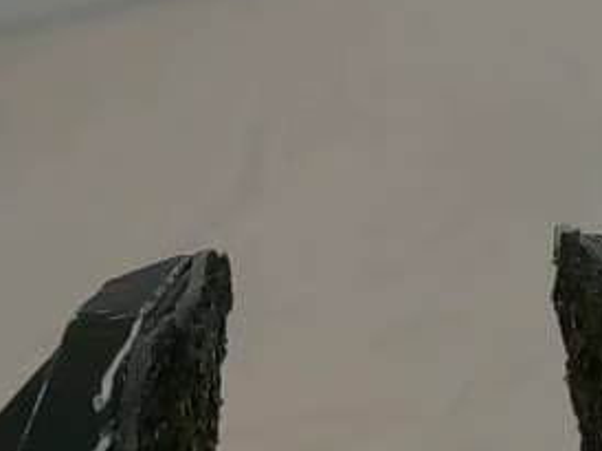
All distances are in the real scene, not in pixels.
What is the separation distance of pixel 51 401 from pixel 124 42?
0.865 m

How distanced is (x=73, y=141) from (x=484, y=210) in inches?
15.04

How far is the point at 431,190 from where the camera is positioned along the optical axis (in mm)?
618

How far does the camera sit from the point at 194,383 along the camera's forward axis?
90 millimetres

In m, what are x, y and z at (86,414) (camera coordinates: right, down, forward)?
(-0.017, 0.015, 0.071)

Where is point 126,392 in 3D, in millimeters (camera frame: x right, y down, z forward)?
(-14, 13, 73)

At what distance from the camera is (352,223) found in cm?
61.6

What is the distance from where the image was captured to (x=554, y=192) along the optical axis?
1.914 feet

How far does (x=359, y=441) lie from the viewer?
485mm

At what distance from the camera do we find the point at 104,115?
808mm

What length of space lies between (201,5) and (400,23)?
0.228 meters

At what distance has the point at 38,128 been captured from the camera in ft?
2.683

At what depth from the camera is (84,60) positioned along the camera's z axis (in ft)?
2.924

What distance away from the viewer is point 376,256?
584 millimetres

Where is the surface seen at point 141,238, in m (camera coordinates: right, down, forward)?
(-0.118, 0.010, 0.669)
